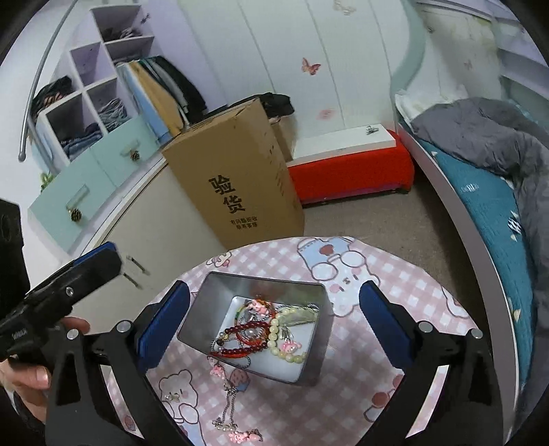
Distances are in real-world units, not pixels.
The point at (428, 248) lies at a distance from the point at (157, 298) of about 116.0 cm.
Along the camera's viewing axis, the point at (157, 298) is 33.9 cm out.
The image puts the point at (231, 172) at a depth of 88.2 cm.
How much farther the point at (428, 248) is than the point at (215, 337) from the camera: 64.3 cm.
